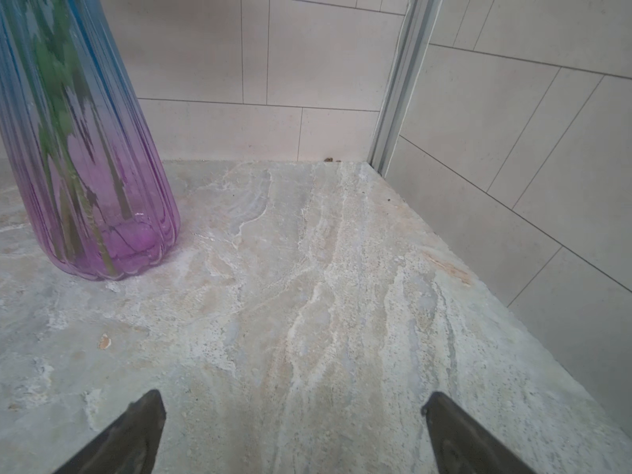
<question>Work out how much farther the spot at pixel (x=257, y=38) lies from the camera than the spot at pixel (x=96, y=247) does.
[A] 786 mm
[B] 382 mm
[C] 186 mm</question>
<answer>[C] 186 mm</answer>
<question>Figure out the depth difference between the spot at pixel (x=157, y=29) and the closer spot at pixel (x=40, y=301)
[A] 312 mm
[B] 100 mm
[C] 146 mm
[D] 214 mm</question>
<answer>[C] 146 mm</answer>
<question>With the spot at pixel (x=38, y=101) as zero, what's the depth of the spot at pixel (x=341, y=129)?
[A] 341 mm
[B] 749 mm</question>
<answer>[A] 341 mm</answer>
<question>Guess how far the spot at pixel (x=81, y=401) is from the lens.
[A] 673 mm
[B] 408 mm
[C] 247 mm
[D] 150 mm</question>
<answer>[D] 150 mm</answer>
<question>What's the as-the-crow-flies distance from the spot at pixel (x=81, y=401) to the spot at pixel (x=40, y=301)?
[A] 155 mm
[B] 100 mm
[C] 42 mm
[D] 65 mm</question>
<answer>[B] 100 mm</answer>
